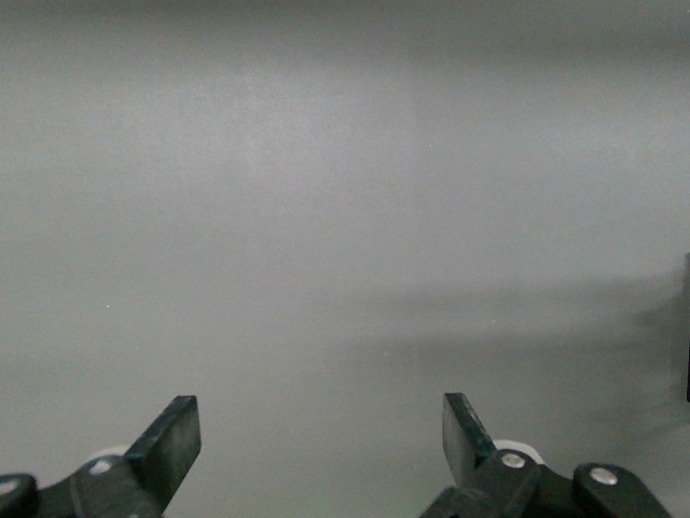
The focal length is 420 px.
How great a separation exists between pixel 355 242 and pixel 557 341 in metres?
0.320

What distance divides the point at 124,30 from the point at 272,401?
1.753ft

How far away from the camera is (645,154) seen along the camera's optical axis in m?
0.546

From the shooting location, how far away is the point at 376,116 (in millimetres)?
542

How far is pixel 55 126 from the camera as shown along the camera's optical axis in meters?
0.549

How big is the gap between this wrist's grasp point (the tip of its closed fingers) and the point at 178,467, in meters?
0.054

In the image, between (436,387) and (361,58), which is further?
(436,387)

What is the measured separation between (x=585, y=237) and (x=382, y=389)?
35.1 centimetres

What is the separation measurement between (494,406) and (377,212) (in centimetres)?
32.9

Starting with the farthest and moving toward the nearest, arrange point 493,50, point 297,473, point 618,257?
point 297,473
point 618,257
point 493,50

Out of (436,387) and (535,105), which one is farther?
(436,387)

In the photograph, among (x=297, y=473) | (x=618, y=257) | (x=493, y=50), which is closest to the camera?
(x=493, y=50)

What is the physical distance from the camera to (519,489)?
0.094 metres

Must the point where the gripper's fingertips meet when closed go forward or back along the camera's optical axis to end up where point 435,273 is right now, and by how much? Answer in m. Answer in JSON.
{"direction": "forward", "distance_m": 0.410}

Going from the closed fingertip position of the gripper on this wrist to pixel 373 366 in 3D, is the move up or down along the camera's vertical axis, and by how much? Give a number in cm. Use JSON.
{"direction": "down", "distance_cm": 8.4}

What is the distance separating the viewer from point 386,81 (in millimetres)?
535

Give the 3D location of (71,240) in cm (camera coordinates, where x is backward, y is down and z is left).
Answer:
(-57.3, -3.3, 38.2)

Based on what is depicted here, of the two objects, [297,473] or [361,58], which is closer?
[361,58]

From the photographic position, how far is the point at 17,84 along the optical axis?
54.1 centimetres

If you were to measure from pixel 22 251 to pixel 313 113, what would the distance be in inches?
17.59

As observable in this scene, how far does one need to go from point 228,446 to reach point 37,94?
1.801ft

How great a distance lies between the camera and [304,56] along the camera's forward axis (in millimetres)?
532

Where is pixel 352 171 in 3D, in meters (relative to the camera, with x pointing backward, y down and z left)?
(-0.554, -0.123, -0.005)

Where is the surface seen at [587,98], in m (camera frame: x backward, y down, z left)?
(-0.536, -0.213, -0.309)

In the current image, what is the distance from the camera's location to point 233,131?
1.794ft

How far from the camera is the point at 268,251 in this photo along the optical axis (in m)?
0.572

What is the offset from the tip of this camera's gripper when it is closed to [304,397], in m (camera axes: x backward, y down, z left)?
(-0.441, 0.132, 0.053)
